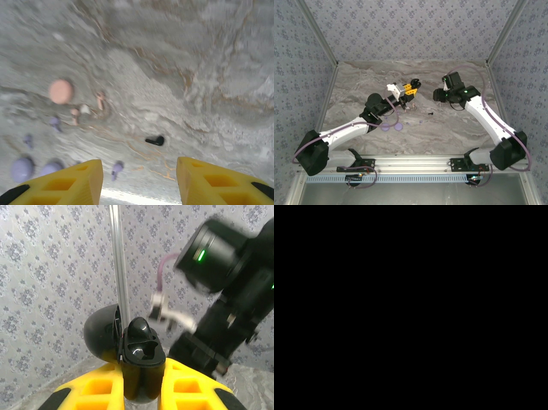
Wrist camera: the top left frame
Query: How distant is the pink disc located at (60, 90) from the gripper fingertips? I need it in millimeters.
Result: 285 mm
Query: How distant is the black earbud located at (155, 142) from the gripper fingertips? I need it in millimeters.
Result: 185 mm
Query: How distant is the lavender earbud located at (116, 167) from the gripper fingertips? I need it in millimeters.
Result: 212 mm
